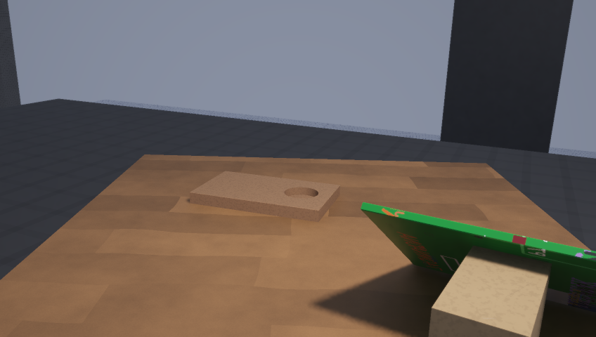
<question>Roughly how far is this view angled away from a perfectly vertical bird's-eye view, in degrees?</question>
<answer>~74 deg</answer>
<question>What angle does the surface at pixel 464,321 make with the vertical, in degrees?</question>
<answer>~1 deg</answer>
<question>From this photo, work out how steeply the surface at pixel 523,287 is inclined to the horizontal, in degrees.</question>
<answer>~0 deg</answer>
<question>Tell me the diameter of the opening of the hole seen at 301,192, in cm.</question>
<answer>~4 centimetres</answer>
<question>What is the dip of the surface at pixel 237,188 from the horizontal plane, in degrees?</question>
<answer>~0 deg</answer>
